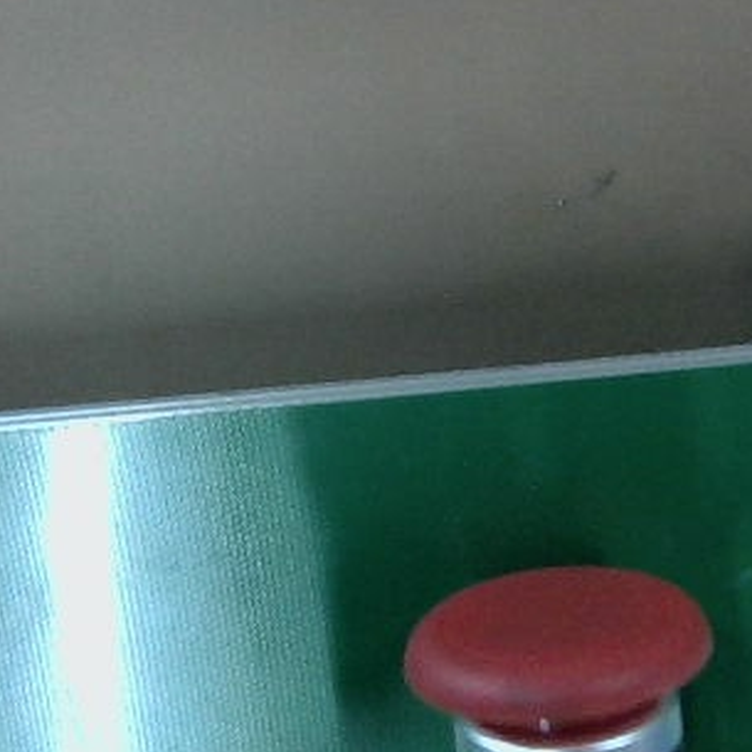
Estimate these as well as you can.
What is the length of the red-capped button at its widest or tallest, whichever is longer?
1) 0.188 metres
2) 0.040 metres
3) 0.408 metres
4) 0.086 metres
2
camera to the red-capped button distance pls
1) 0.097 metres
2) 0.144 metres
2
